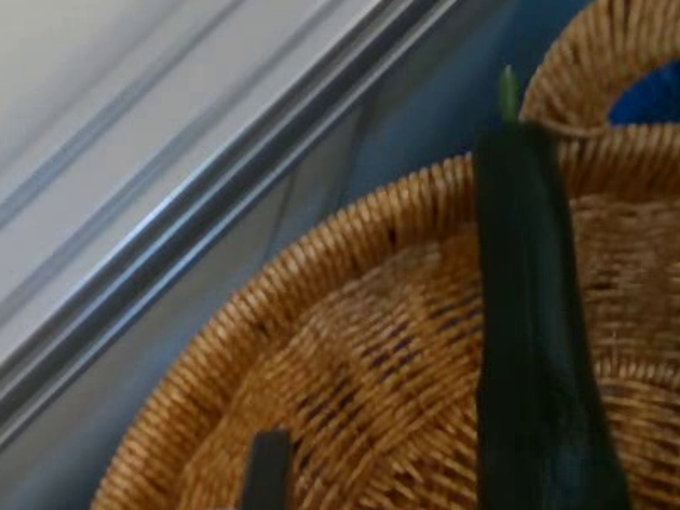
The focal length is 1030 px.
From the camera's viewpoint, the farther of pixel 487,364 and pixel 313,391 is pixel 313,391.
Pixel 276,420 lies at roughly 27.3 centimeters from the camera.
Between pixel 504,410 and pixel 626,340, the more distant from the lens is pixel 626,340.
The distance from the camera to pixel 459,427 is 29.3 centimeters.
